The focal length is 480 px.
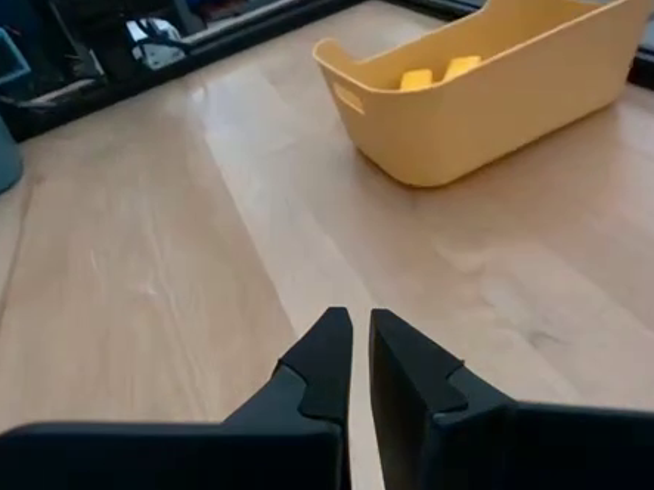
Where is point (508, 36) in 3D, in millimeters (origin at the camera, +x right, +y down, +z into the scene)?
(152, -176, 407)

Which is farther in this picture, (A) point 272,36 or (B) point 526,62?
(A) point 272,36

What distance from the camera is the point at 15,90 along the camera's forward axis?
223.3 centimetres

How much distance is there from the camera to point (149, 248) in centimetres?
35.0

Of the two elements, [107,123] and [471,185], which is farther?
[107,123]

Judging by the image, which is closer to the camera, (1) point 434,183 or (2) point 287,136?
(1) point 434,183

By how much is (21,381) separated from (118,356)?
0.065 metres

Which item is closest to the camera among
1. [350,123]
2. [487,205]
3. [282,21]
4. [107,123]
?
[487,205]

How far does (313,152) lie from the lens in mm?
395

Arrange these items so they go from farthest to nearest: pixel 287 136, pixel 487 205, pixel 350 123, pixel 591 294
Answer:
pixel 287 136
pixel 350 123
pixel 487 205
pixel 591 294

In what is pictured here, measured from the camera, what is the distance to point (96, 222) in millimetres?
401

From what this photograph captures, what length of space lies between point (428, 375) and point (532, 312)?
17.8cm

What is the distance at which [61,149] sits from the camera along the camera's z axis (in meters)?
0.553

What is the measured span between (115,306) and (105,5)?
1.447 ft

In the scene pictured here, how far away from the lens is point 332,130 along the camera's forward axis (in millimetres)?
416

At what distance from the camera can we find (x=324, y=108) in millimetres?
453

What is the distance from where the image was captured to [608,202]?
27.2cm

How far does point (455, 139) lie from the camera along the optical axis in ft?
0.939

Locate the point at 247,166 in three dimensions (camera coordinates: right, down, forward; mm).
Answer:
(-69, -68, 407)

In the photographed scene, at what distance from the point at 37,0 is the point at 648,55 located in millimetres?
2442

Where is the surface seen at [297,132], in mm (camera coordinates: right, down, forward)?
(-27, -102, 430)

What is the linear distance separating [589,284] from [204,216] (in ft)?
0.853

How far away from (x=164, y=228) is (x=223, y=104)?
21.6cm
